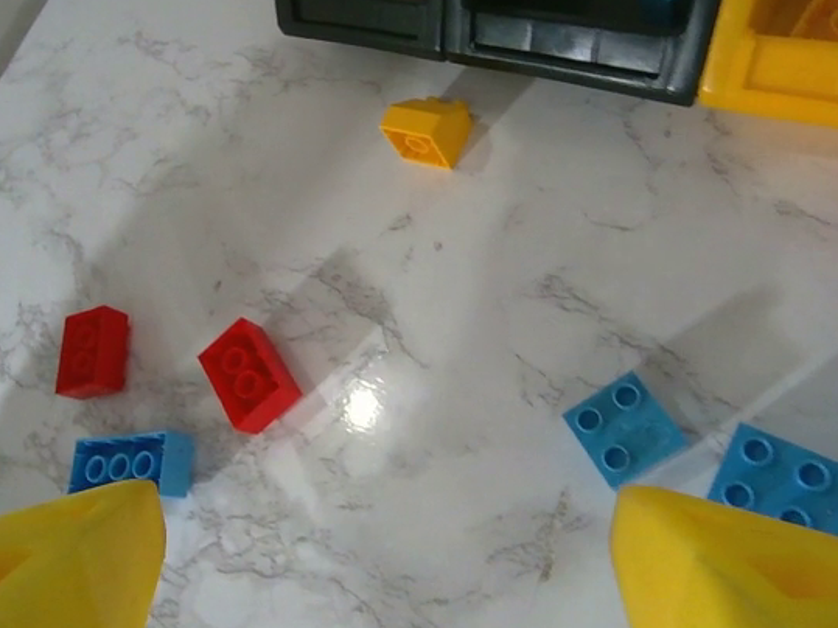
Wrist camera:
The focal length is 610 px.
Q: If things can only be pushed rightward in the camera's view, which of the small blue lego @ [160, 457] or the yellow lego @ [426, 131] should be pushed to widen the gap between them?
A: The yellow lego.
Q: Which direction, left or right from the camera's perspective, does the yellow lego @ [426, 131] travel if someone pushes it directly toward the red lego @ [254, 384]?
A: Left.
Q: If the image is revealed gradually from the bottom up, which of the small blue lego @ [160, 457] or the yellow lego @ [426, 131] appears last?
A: The yellow lego.
